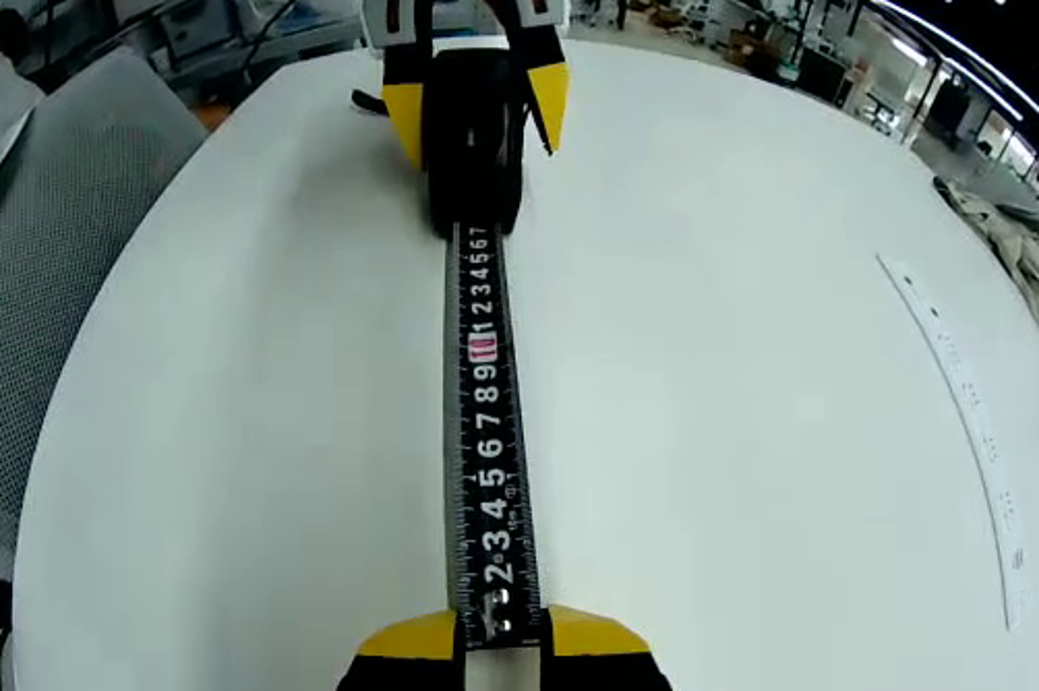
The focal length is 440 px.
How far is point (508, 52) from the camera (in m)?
0.159
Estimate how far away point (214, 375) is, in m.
0.165
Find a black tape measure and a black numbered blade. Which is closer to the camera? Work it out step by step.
Black tape measure: pixel (472, 110), depth ≈ 15.5 cm
Black numbered blade: pixel (495, 582), depth ≈ 11.8 cm
Compare the depths: 11.8 < 15.5
Closer: black numbered blade
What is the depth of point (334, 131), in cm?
27.5
